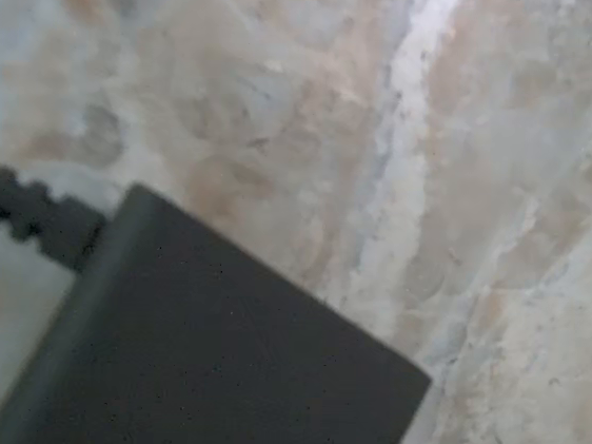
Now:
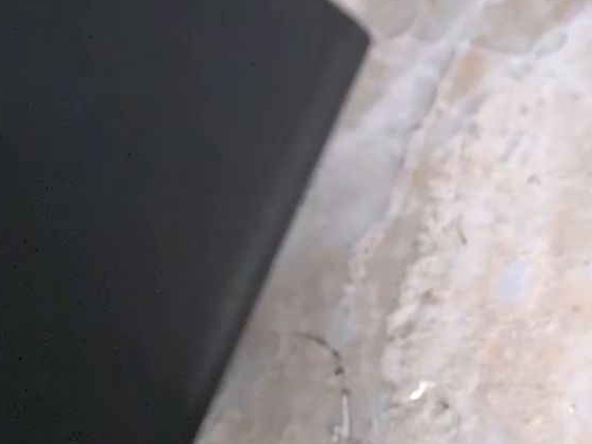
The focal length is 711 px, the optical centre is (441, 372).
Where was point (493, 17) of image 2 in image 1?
[507, 262]
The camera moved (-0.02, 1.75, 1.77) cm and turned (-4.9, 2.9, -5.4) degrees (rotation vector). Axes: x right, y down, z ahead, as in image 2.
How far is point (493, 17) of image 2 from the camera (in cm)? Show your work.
In image 1: (507, 262)
Lens distortion: small, but non-square pixels can throw off triangulation
Estimated depth ~ 8.8 cm
